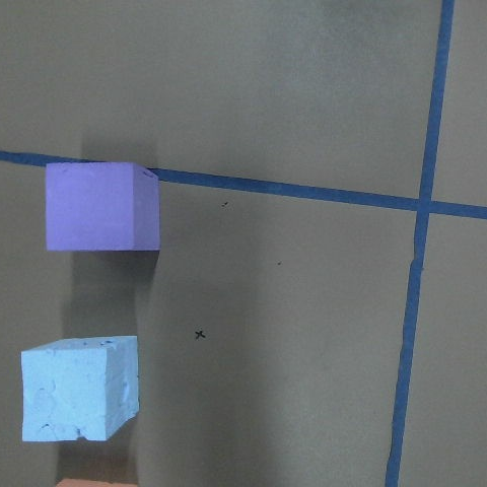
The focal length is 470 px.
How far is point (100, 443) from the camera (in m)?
0.374
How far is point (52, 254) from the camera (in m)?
0.376
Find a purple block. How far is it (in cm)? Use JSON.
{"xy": [102, 205], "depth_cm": 31.7}
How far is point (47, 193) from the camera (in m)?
0.318
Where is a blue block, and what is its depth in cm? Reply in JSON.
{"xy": [79, 390], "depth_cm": 31.2}
